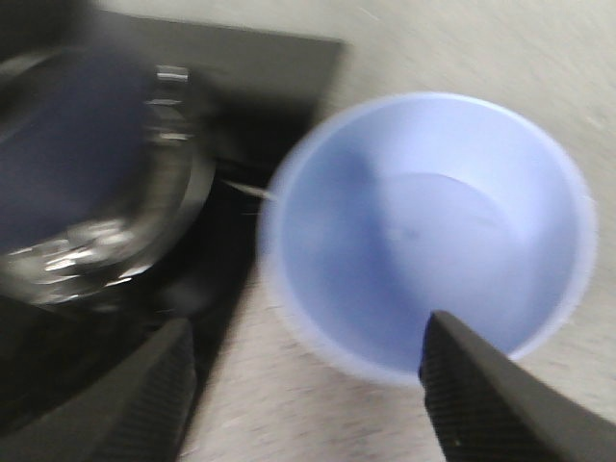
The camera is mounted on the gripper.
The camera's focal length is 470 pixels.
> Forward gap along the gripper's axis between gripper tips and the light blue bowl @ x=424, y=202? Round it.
16 cm or so.
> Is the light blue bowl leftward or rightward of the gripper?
Right.
